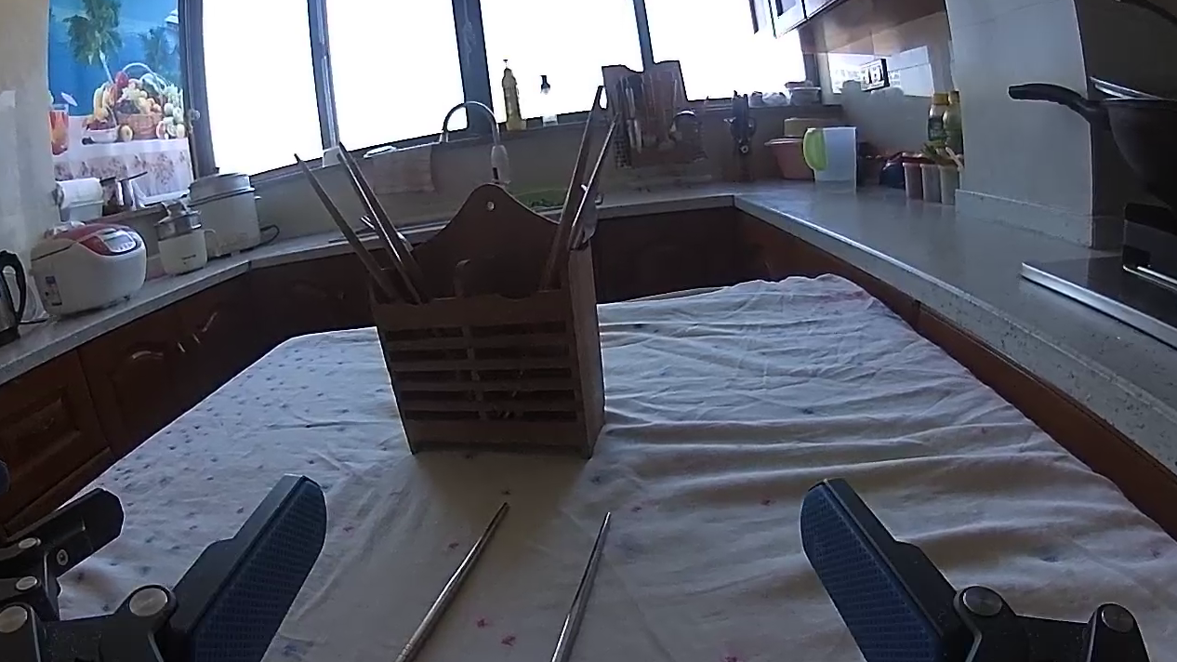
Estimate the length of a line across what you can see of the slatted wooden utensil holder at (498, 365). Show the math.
True size ≈ 18.8 cm
Edges: (474, 192), (497, 449)
Size in pixels = √((497 − 474)² + (449 − 192)²) = 258 px
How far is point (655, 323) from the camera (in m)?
0.63
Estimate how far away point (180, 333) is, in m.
1.24
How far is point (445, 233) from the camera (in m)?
0.43
